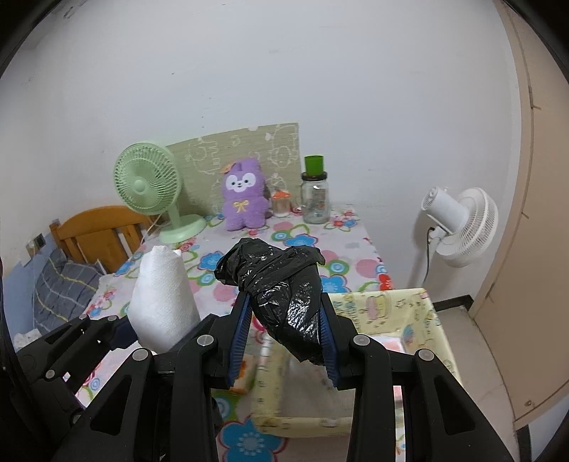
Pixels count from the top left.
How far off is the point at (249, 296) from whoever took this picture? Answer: Roughly 11.4cm.
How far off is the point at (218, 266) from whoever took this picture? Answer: Roughly 14.5cm.
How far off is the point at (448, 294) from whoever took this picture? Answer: Roughly 97.6cm.
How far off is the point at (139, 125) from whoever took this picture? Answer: Roughly 58.4cm.
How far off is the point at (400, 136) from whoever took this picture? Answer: Roughly 58.6cm.
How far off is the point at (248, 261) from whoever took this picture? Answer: Roughly 12.7cm.
